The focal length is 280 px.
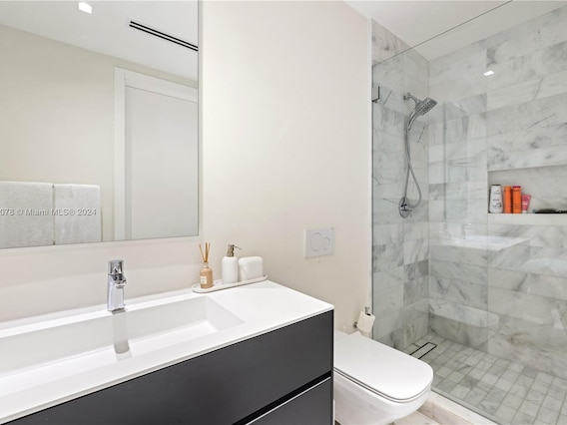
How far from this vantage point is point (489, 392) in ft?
5.11

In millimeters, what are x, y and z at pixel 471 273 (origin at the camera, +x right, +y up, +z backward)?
(1208, -394, -1792)

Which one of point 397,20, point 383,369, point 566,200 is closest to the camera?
point 383,369

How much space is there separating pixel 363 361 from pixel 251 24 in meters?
1.63

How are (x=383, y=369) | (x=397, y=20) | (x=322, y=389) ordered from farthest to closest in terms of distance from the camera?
(x=397, y=20)
(x=383, y=369)
(x=322, y=389)

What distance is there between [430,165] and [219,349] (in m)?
1.84

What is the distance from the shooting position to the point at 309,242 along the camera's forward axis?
4.88 ft

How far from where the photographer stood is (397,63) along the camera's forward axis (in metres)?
1.93

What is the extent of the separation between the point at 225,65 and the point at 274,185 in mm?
560

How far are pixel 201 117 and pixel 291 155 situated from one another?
477 millimetres

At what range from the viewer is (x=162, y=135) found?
1099 millimetres

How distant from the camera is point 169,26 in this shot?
111 cm

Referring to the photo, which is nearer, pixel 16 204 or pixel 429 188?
pixel 16 204

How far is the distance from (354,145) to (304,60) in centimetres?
57

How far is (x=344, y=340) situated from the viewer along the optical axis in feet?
4.86

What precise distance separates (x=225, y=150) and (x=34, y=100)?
2.03 ft

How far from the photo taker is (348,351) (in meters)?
1.38

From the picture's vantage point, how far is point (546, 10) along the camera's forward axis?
58.9 inches

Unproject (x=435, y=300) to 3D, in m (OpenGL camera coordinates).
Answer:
(1.04, -0.60, -1.92)

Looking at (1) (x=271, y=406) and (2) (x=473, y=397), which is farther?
(2) (x=473, y=397)

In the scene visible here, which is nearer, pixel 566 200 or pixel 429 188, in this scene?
pixel 566 200

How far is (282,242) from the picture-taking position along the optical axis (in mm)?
1385

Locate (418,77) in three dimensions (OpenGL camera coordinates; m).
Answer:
(0.92, 0.92, -1.91)
